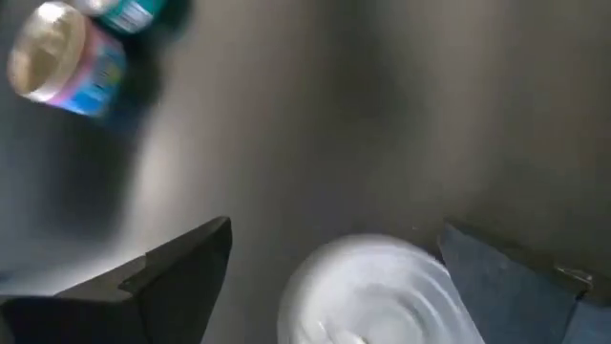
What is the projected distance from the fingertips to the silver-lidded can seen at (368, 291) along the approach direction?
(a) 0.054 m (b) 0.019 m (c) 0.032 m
(c)
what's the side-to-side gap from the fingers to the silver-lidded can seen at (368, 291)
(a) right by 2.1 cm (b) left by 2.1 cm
(a)
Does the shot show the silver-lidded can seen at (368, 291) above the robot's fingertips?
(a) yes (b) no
(b)
